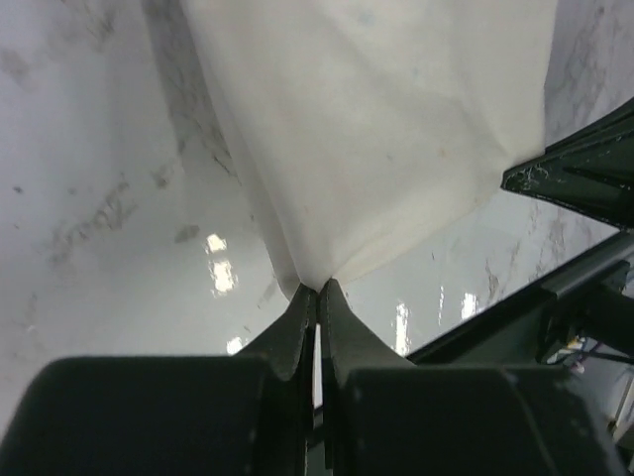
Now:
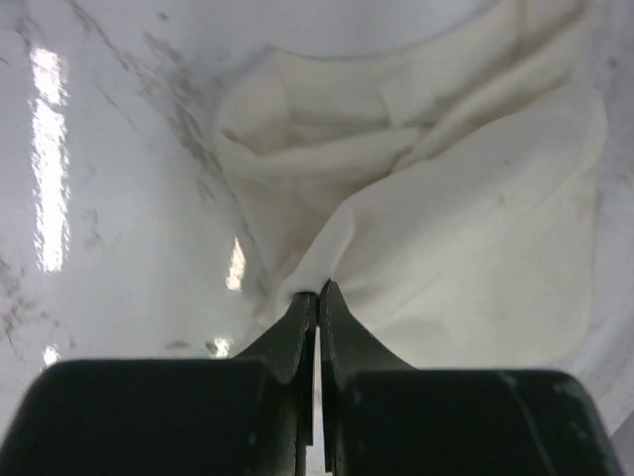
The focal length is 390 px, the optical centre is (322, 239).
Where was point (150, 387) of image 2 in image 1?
on the gripper
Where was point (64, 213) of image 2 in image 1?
out of view
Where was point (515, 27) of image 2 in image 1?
out of view
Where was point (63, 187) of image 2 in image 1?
out of view
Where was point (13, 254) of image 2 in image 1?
out of view
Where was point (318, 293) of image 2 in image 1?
on the gripper
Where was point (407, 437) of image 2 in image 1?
on the gripper
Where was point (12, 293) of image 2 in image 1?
out of view
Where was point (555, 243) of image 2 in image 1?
out of view
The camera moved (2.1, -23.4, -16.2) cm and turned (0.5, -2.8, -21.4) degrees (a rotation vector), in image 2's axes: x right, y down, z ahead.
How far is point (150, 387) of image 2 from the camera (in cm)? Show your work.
Match in image 1: it moves with the camera, so can't triangulate
Depth by eye ≈ 3.2 cm
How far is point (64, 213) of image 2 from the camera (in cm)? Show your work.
Match in image 1: out of view, so can't triangulate
Depth by eye ≈ 17.0 cm
